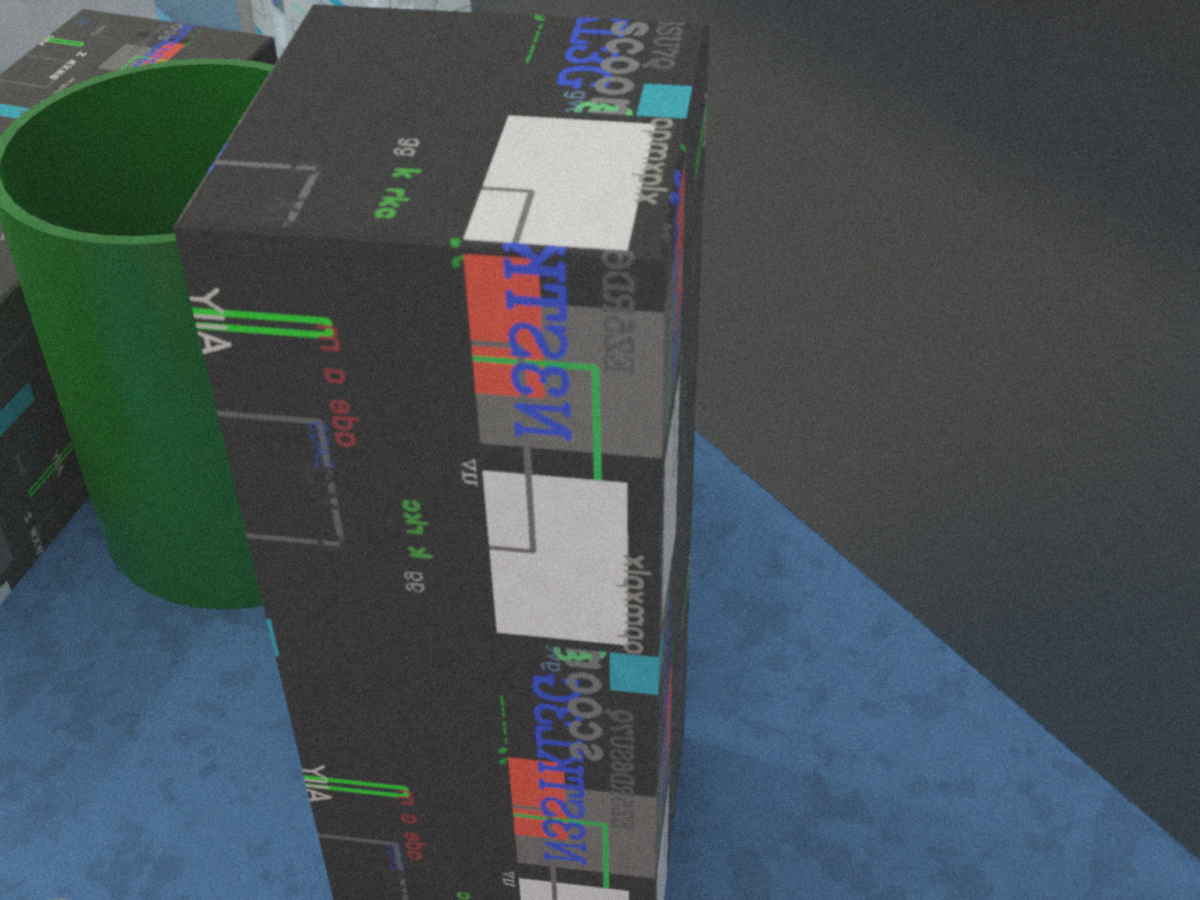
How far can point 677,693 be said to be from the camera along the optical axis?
1.048ft

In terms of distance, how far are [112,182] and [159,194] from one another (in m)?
0.014

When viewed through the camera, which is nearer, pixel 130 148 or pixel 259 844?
pixel 259 844

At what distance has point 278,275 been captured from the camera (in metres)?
0.207

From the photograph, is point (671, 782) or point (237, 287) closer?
point (237, 287)

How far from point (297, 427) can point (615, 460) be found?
0.047m

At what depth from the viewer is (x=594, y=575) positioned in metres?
0.238

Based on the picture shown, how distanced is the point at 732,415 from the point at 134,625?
0.310m

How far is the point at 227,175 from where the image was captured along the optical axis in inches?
8.36

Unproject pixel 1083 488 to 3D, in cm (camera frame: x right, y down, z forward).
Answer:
(15.3, 1.2, 48.4)

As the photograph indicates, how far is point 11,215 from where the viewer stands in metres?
0.333

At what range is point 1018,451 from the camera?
0.503 m

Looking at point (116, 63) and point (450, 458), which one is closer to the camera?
point (450, 458)

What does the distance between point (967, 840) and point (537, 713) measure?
0.432ft

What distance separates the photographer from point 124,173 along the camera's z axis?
1.297 feet

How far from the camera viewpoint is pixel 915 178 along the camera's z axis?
491 mm

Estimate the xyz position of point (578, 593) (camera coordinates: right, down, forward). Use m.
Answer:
(-0.003, 0.023, 0.241)

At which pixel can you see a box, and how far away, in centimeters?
[468,433], 22.2 centimeters
